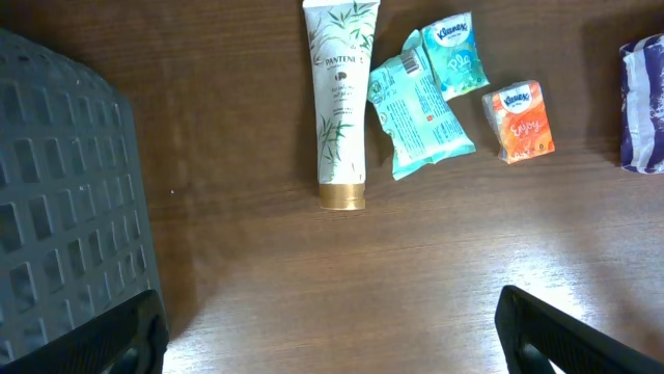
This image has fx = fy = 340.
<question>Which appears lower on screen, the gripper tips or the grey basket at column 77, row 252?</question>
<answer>In the picture, the gripper tips appear lower than the grey basket at column 77, row 252.</answer>
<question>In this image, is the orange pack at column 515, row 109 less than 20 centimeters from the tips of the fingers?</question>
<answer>No.</answer>
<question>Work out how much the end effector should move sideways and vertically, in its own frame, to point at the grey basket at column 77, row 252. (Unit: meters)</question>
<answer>It's 0.185 meters left and 0.077 meters down in the gripper's frame.</answer>
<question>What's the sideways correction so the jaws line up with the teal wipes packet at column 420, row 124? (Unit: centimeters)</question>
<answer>My estimate is 8.5 centimeters right.</answer>
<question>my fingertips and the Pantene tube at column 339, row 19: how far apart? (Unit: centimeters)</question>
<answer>About 30.5 centimeters.</answer>
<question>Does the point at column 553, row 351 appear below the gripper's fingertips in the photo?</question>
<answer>Yes.</answer>
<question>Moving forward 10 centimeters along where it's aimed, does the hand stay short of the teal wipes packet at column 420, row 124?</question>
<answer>Yes.</answer>
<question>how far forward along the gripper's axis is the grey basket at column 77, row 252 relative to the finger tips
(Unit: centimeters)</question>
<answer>Still 12.5 centimeters.</answer>
